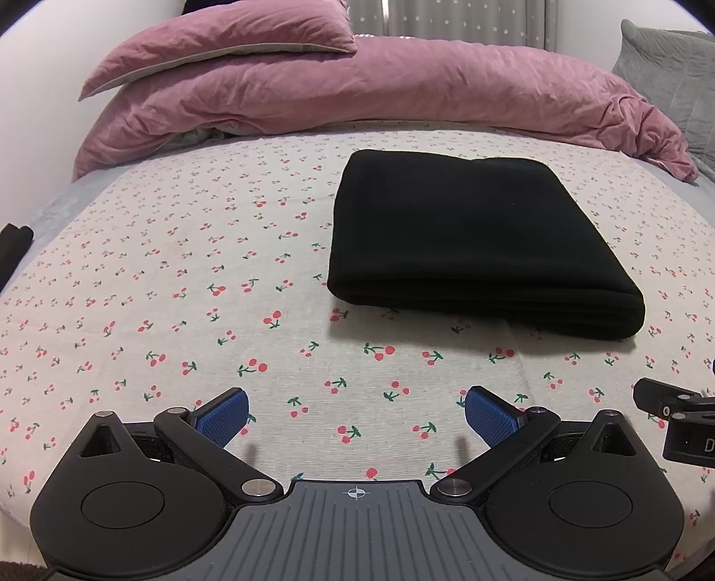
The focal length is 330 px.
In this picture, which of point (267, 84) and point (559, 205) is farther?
point (267, 84)

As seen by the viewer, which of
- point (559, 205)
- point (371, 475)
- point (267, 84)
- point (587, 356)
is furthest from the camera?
point (267, 84)

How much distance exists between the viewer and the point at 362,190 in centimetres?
22.5

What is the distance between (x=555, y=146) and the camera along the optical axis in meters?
0.571

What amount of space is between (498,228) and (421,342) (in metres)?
0.091

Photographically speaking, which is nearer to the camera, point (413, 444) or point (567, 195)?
point (413, 444)

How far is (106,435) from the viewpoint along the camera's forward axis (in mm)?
73

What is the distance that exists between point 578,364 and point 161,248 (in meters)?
0.385

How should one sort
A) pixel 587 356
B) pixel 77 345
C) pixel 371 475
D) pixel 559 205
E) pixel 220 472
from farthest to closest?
pixel 559 205
pixel 77 345
pixel 587 356
pixel 371 475
pixel 220 472

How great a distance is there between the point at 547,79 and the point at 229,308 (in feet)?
2.612

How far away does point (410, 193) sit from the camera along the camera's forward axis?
0.225 m

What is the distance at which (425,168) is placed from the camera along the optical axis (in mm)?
256

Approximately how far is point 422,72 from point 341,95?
166mm

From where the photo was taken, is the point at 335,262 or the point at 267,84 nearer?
the point at 335,262

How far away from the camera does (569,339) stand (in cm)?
19.5

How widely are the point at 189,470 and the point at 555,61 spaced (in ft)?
3.233

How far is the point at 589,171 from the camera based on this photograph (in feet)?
1.509

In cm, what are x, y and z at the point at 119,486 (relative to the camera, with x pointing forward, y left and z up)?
(5.0, 5.1, -3.8)

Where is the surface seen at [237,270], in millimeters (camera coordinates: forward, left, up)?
(266, 100, 32)

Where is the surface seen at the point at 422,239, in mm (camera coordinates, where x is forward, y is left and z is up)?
(194, -39, 41)

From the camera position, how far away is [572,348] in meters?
0.189

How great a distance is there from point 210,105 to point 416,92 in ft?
1.331

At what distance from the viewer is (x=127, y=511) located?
4.4 centimetres
